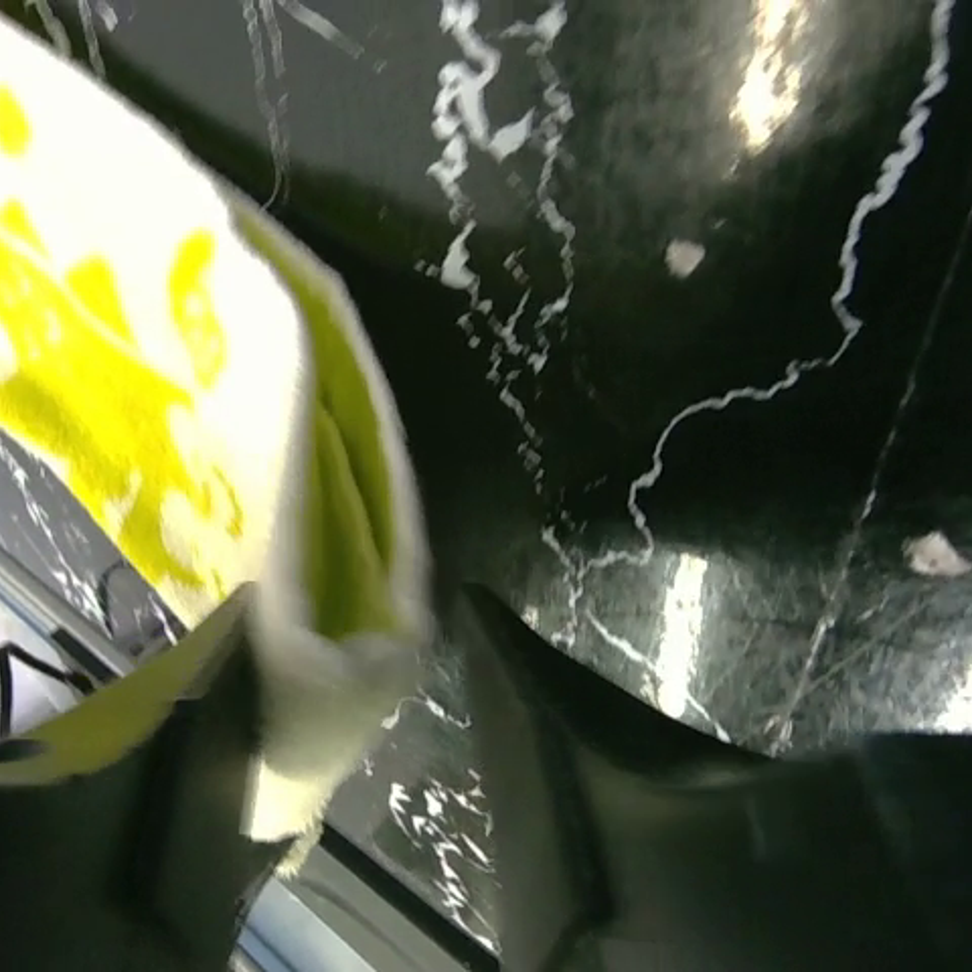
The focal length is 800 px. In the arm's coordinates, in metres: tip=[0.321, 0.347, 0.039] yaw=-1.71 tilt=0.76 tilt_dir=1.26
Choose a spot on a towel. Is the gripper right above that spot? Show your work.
Towel: at (106, 298)
Where the gripper would land: (453, 523)
Offset right in the image ≈ -0.087 m
Offset up in the image ≈ 0.027 m
Image right, in the arm's axes = (cos(yaw), sin(yaw)) = (cos(-1.71), sin(-1.71)) = (-0.139, -0.990)
Image up, in the arm's axes = (-sin(yaw), cos(yaw)) = (0.990, -0.139)
Move = offset right × image right + offset up × image up = -0.087 × (-0.139, -0.990) + 0.027 × (0.990, -0.139) = (0.039, 0.082) m
New position = tip + move = (0.321, 0.347) + (0.039, 0.082) = (0.360, 0.429) m
Distance to move = √(0.039² + 0.082²) = 0.091 m
Lined up (within 0.02 m)? 0.091 ≥ 0.02, so no
